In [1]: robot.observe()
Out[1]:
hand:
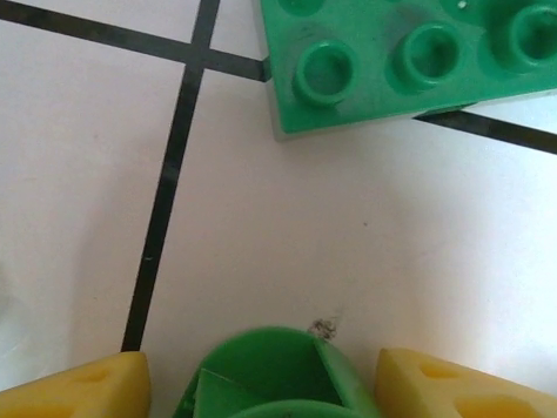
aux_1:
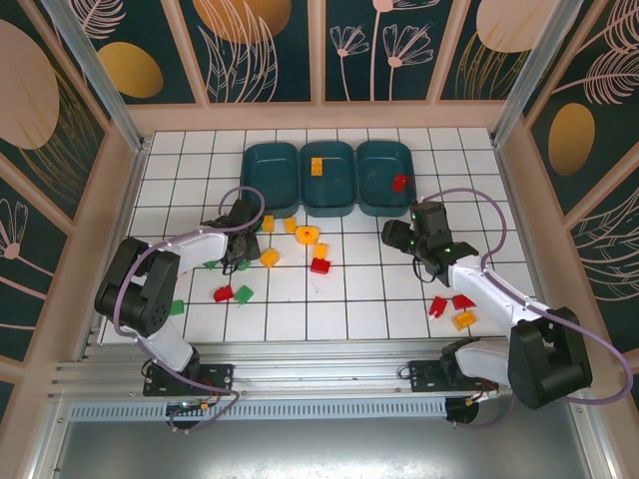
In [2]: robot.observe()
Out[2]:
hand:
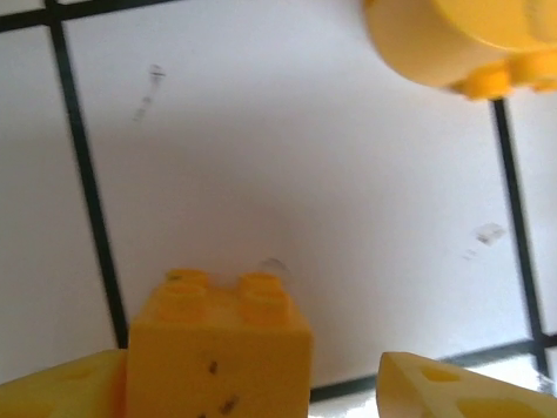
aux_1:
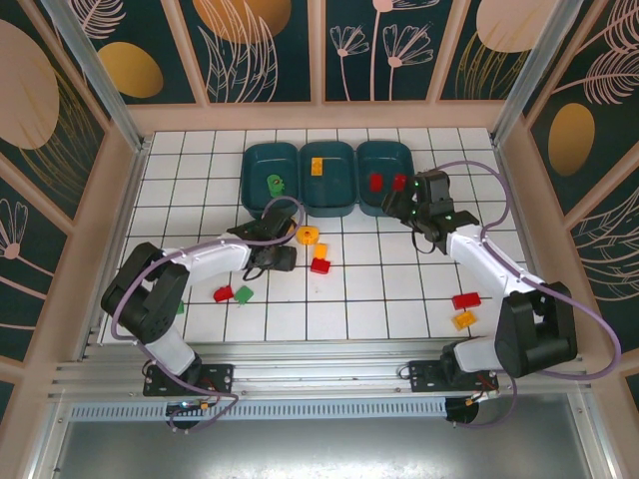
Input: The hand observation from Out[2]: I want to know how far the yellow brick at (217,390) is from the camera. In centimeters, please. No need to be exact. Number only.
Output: 8
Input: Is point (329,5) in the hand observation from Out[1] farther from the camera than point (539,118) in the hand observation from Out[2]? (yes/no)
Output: No
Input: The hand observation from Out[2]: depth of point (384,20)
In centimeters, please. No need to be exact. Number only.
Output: 10
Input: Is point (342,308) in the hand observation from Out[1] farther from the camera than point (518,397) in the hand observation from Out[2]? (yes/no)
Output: Yes
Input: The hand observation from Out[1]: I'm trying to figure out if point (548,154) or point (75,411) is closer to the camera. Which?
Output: point (75,411)
